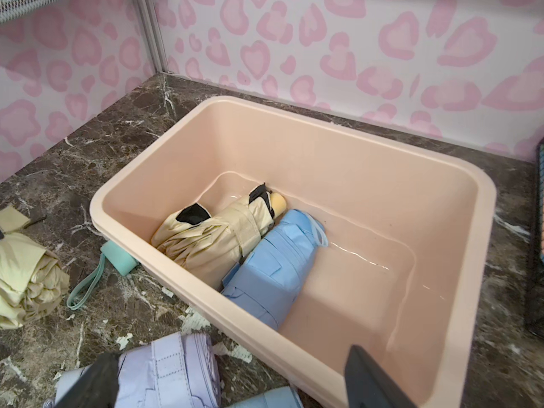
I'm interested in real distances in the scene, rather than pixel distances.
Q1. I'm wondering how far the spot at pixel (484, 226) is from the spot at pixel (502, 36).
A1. 36.2 cm

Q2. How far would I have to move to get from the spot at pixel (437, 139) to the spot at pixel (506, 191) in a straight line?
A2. 13.0 cm

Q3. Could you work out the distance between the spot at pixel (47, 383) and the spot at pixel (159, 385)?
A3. 14.4 cm

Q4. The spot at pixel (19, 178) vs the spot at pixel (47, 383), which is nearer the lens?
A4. the spot at pixel (47, 383)

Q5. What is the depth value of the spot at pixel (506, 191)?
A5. 46.6 cm

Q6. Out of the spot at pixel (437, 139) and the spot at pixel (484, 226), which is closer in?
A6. the spot at pixel (484, 226)

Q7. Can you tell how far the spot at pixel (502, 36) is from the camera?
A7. 46.2 cm

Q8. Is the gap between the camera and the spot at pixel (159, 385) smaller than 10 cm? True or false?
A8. false

